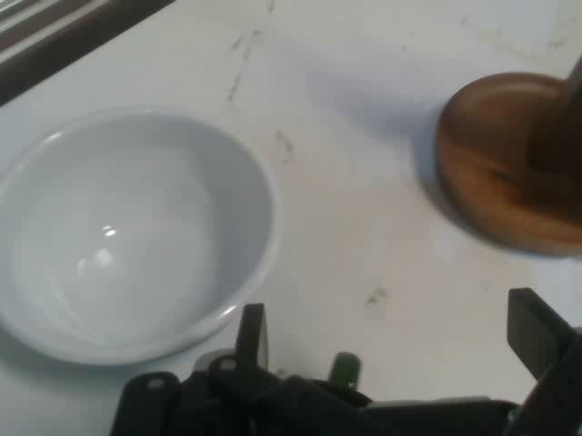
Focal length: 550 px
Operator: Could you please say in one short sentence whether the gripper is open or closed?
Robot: The gripper appears to be open, with its fingers apart.
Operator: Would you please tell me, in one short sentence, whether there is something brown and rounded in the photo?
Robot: Yes, there is a brown, rounded object at the right.
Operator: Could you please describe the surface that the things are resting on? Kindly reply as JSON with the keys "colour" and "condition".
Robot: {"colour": "white", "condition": "marked with some scuffs or stains"}
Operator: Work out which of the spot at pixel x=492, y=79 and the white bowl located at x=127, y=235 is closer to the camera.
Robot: The white bowl located at x=127, y=235
